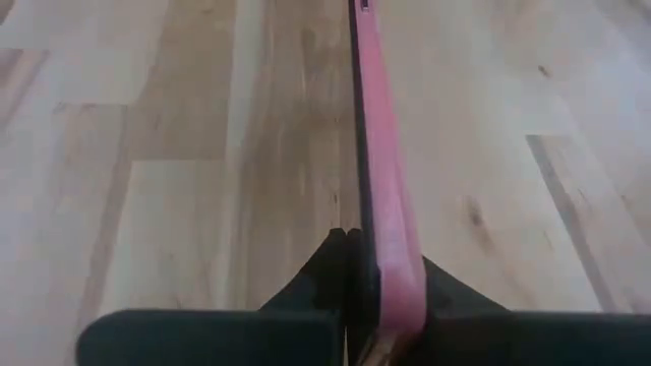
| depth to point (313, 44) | 214 millimetres |
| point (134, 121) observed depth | 168 millimetres |
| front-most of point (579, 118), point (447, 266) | point (447, 266) |
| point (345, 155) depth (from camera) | 174 millimetres |
